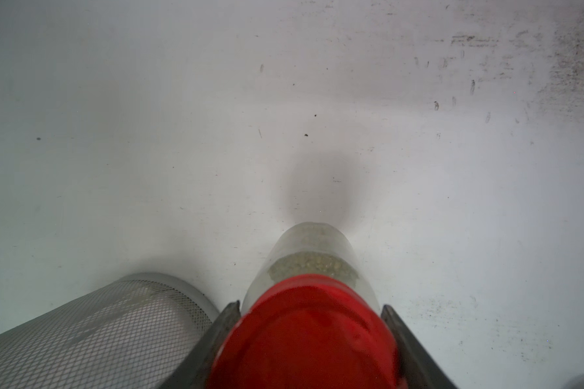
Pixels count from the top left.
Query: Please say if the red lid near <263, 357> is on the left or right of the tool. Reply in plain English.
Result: It's left for the red lid near <263, 357>.
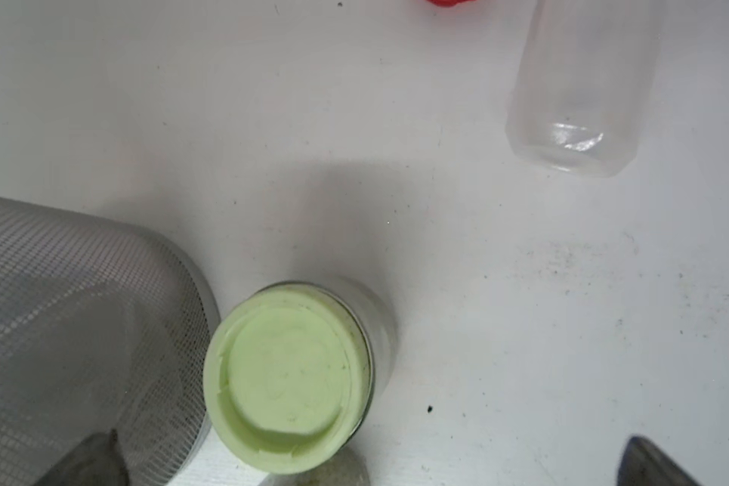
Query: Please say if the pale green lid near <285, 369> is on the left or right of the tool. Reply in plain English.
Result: It's left for the pale green lid near <285, 369>.
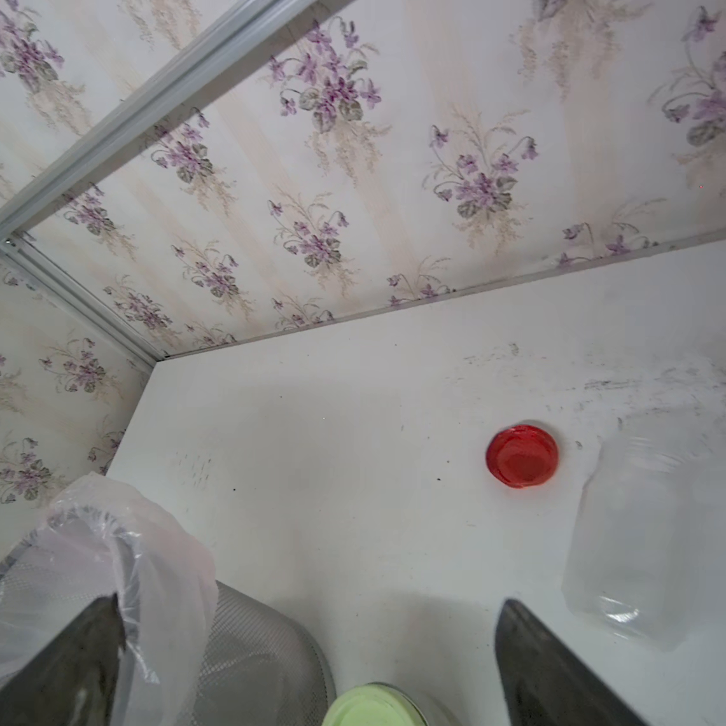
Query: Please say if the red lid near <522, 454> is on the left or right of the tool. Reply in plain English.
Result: It's right for the red lid near <522, 454>.
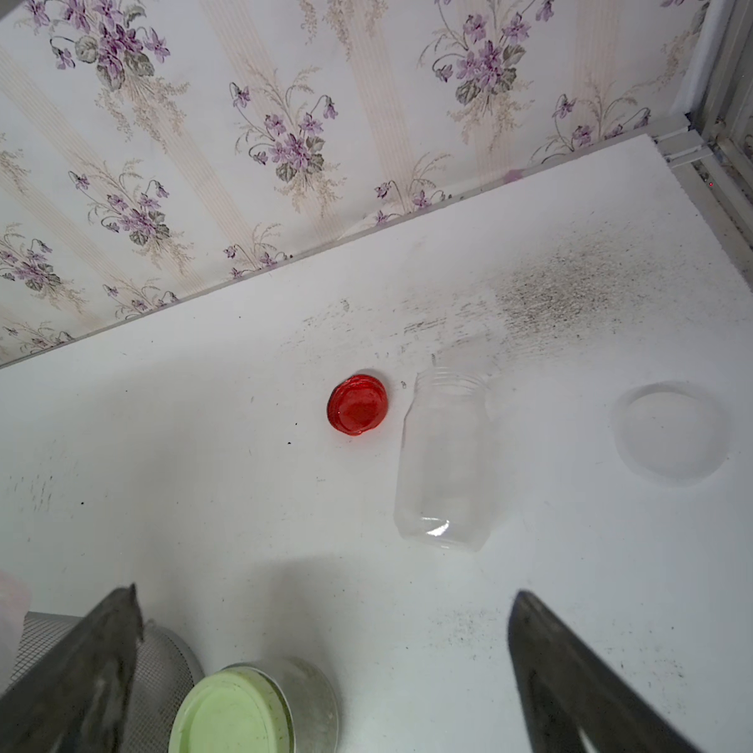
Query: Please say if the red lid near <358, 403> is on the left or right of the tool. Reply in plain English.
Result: It's right for the red lid near <358, 403>.
